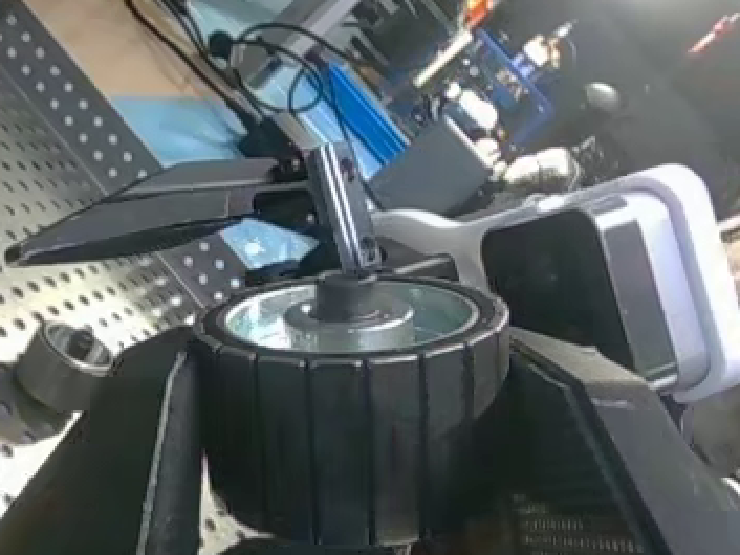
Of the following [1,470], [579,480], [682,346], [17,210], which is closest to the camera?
[579,480]

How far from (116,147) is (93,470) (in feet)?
1.447

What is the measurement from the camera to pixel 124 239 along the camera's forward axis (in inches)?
5.88

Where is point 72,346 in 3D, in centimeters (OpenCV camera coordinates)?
(-11.4, 2.7, 30.3)

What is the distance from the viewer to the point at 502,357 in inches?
3.47

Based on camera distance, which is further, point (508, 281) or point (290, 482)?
point (508, 281)

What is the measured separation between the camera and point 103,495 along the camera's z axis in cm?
6.4

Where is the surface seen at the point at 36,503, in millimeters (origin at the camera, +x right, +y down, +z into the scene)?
(-27, 19, 64)

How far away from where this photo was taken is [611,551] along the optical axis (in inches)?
2.62

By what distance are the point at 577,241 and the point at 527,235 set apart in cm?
1.3

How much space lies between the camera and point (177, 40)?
0.896m

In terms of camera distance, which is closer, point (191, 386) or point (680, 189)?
point (191, 386)

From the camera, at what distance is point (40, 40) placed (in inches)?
18.68

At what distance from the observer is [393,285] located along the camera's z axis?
0.341 ft

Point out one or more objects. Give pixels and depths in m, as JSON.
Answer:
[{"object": "roller", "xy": [349, 405], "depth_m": 0.079}]

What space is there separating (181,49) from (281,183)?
0.712 meters

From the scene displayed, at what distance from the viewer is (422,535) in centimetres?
8.3
